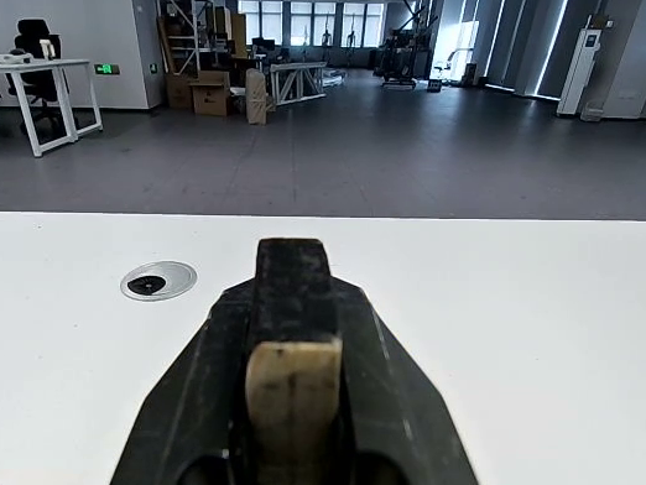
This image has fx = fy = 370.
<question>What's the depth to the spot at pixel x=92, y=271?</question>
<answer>10.5 inches</answer>
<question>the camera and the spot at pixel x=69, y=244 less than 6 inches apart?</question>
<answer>No</answer>
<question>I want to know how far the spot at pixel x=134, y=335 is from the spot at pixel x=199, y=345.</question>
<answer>7.0 inches</answer>
